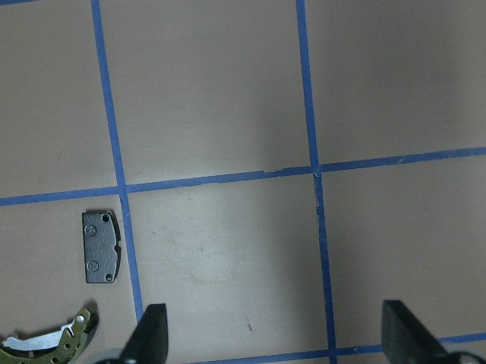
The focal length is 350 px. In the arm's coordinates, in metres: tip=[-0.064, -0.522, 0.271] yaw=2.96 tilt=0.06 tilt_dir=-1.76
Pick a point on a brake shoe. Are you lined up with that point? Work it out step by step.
Brake shoe: pixel (46, 346)
Where the gripper would land: (257, 218)
Error right in the image: about -0.268 m
Error up in the image: about -0.157 m
Image right, in the arm's axes = (cos(yaw), sin(yaw)) = (cos(2.96), sin(2.96)) = (-0.984, 0.181)
Image up, in the arm's axes = (-sin(yaw), cos(yaw)) = (-0.181, -0.984)
Move = error right * image right + error up * image up = -0.268 * (-0.984, 0.181) + (-0.157) * (-0.181, -0.984) = (0.292, 0.106) m
Goal = tip + move = (-0.064, -0.522) + (0.292, 0.106) = (0.228, -0.416) m
Length of the move = sqrt(0.292^2 + 0.106^2) = 0.311 m
Lined up (within 0.02 m)? 0.311 >= 0.02, so no
